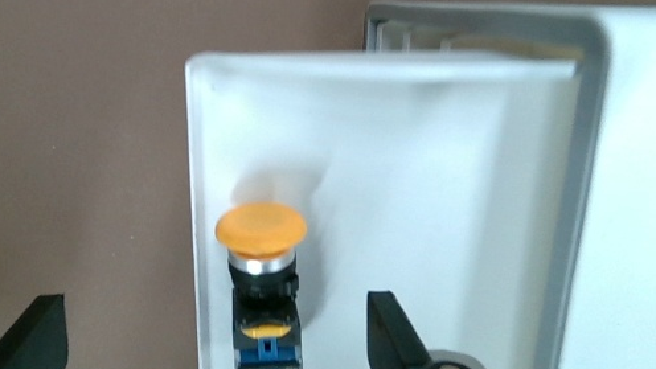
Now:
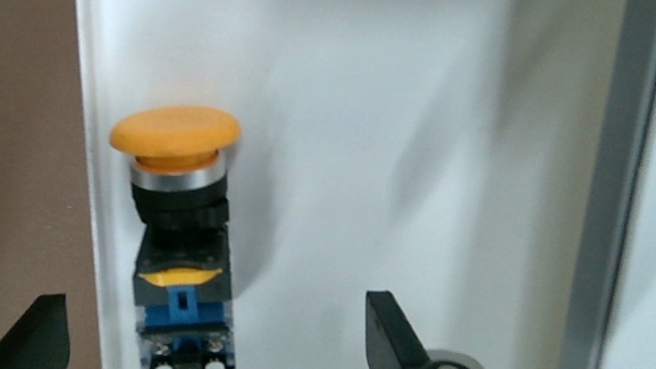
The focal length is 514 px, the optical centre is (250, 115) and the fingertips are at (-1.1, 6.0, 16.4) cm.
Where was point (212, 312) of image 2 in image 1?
[287, 353]
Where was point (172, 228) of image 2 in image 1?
[260, 296]
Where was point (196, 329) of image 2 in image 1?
[276, 365]
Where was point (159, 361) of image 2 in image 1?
out of view
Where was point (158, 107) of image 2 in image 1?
[246, 204]
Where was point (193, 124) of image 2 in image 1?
[274, 226]
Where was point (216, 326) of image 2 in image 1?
[290, 362]
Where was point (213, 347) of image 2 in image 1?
out of view
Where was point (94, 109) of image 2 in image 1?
[200, 206]
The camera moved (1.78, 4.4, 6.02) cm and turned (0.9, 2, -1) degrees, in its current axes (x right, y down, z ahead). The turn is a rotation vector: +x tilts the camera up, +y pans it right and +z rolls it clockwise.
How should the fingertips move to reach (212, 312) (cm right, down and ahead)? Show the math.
Match in image 1: (287, 353)
Lens distortion: small
Without the rotation = (287, 353) rotated by (-0.9, -2, 1) degrees = (265, 363)
Shift in x = 265 - 212 = 53 px
Pixels from centre = 265 - 250 = 15 px
Depth = (focal length * move right - pixels from centre * move ahead) / shift = (514 * 1.78 - 15 * 6.02) / 53 = (914.92 - 90.3) / 53 = 824.62 / 53 = 15.6 cm
Right of the camera = (x - centre x) * depth / focal length = (212 - 250) * 15.6 / 514 = -1.2 cm
Down from the camera = (y - centre y) * depth / focal length = (312 - 115) * 15.6 / 514 = 6.0 cm
Offset = (right, down, depth) - fingertips = (-1.2, 6.0, 15.6) - (-1.1, 6.0, 16.4) = (-0.1, 0.0, -0.8) cm
Between the fingers? yes
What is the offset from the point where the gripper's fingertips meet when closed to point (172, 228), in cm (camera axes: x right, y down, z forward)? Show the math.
Match in image 1: (260, 296)
Lens distortion: small
Without the rotation = (260, 296) rotated by (-0.9, -2, 1) degrees = (239, 305)
Shift in y = 305 - 228 = 77 px
Pixels from centre = 305 - 115 = 190 px
Depth = (focal length * move down - pixels from centre * move ahead) / shift = (514 * 4.4 - 190 * 6.02) / 77 = (2261.6 - 1143.8) / 77 = 1117.8 / 77 = 14.5 cm
Right of the camera = (x - centre x) * depth / focal length = (172 - 250) * 14.5 / 514 = -2.2 cm
Down from the camera = (y - centre y) * depth / focal length = (228 - 115) * 14.5 / 514 = 3.2 cm
Offset = (right, down, depth) - fingertips = (-2.2, 3.2, 14.5) - (-1.1, 6.0, 16.4) = (-1.1, -2.8, -1.9) cm
Between the fingers? no
